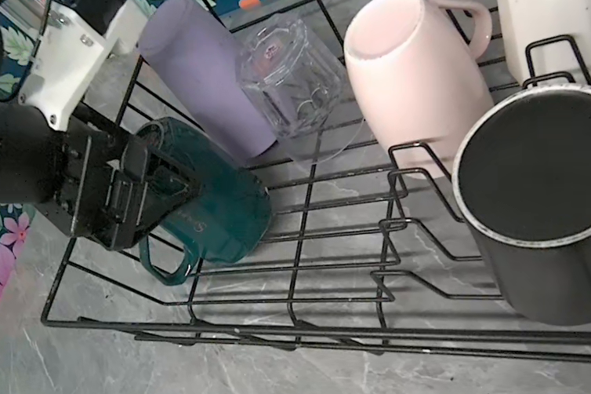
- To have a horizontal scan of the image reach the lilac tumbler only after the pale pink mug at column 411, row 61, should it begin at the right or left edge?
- Right
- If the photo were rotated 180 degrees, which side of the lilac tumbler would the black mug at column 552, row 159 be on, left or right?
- Left
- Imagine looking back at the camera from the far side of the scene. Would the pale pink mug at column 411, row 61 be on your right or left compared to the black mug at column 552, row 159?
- Right
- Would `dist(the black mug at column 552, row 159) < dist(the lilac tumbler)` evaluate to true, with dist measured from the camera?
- Yes
